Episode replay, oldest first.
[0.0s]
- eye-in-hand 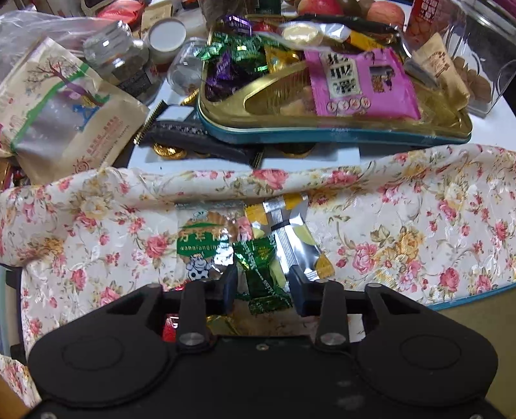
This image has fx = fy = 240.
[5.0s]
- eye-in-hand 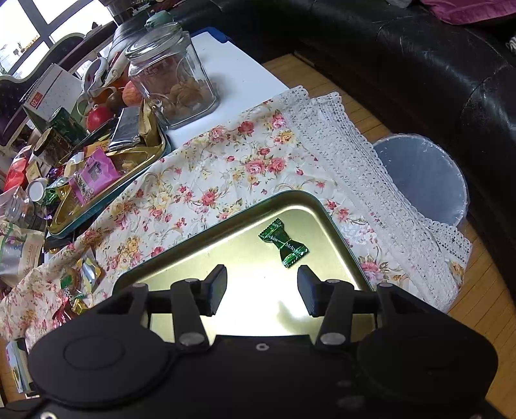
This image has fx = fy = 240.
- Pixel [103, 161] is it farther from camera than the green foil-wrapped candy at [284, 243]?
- Yes.
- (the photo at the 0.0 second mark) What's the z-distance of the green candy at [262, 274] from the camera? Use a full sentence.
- The camera is separated from the green candy at [262, 274] by 17.2 cm.
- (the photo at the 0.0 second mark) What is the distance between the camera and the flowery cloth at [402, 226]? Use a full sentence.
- Measured from the camera, the flowery cloth at [402, 226] is 19.2 cm away.
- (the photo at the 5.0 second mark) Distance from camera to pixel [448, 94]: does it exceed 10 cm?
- Yes.
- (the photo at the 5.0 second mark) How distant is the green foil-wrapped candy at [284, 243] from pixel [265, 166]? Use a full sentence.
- The vector from pixel [265, 166] to the green foil-wrapped candy at [284, 243] has a length of 12.6 cm.
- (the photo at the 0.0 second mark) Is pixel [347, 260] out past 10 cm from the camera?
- Yes.
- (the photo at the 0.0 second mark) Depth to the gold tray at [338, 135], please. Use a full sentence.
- The z-distance from the camera to the gold tray at [338, 135] is 18.8 cm.
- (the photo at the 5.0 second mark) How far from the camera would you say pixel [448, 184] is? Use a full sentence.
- The camera's distance to pixel [448, 184] comes out to 34.4 cm.
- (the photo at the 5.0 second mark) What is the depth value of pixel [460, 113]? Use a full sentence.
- Pixel [460, 113] has a depth from the camera of 34.1 cm.
